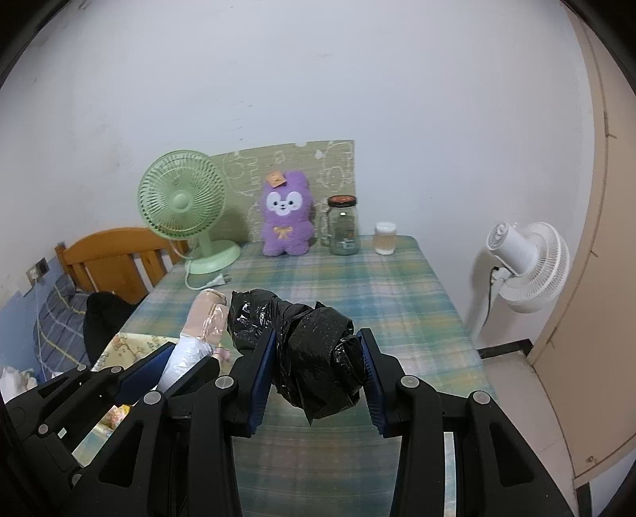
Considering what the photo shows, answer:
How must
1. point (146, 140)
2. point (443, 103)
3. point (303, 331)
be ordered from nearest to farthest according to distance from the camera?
point (303, 331)
point (443, 103)
point (146, 140)

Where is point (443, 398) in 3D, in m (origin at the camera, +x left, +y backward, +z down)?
(-0.045, -0.070, 0.044)

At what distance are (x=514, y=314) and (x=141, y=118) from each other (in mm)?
1660

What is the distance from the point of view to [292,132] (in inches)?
22.01

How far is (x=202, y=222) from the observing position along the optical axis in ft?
1.669

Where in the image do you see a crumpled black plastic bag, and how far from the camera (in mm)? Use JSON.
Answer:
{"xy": [314, 350], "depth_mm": 93}

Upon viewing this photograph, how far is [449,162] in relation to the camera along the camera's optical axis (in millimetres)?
566

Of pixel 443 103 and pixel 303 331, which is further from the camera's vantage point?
pixel 443 103

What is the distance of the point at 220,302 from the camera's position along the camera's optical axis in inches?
5.78

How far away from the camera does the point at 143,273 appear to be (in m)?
0.809

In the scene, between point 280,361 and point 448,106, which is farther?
point 448,106

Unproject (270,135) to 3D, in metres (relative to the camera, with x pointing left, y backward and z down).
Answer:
(0.122, -0.566, -0.363)

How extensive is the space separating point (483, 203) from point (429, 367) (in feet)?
1.941

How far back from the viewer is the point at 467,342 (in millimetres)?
334

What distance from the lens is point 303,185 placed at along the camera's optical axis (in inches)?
23.68

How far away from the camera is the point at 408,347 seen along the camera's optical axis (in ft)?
1.140

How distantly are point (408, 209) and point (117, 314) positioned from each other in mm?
1087

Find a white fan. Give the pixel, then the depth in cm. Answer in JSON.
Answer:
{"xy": [524, 267], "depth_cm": 50.0}

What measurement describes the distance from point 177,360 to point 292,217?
505mm
